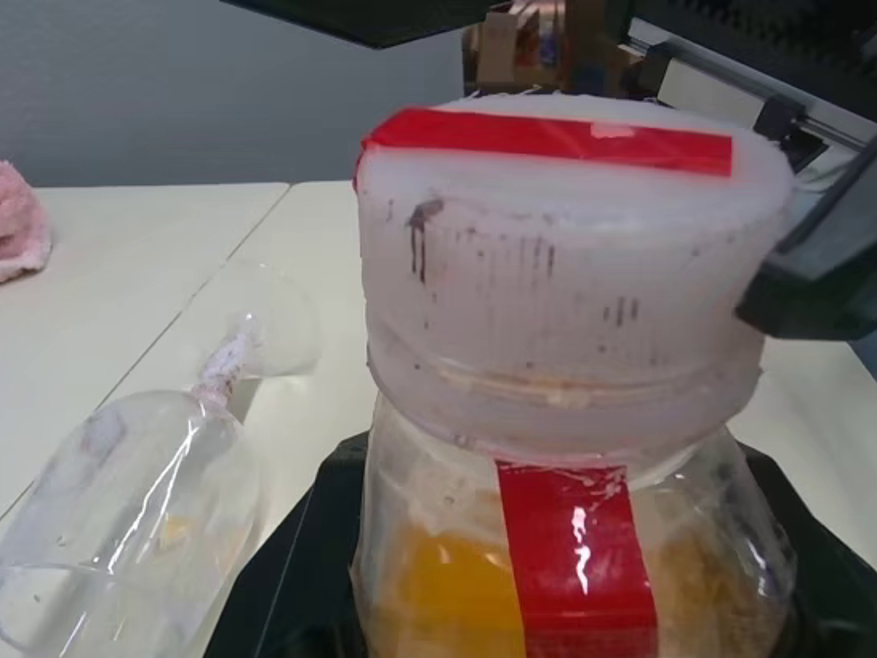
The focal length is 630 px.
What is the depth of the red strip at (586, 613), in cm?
5.8
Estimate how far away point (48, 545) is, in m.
0.169
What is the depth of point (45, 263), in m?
0.463
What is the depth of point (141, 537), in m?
0.188
